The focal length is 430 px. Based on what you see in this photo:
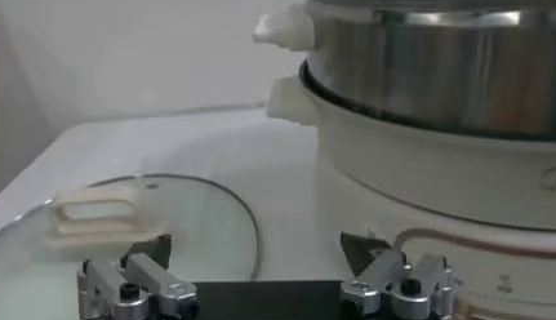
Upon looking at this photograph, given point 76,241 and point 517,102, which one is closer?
point 517,102

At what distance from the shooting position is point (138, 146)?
606 millimetres

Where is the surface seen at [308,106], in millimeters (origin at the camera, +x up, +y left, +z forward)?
(41, -23, 324)

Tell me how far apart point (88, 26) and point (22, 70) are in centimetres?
14.4

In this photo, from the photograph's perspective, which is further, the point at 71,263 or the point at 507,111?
the point at 71,263

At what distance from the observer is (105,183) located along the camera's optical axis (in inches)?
20.12

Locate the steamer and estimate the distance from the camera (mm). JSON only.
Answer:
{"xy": [476, 56], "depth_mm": 211}

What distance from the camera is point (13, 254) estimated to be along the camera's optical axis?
400 mm

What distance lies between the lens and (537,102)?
0.21 meters

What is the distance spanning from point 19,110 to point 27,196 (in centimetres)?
27.4

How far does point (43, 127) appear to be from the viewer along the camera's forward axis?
2.334 ft

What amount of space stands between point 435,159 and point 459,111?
34 millimetres

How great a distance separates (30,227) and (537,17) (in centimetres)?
47.4

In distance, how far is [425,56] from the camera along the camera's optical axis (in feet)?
0.73

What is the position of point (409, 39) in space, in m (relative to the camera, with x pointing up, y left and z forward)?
(0.063, -0.068, 0.226)

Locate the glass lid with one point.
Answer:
(38,288)

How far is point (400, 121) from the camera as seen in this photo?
249mm

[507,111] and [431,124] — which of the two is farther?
[431,124]

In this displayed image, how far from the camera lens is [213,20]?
2.105ft
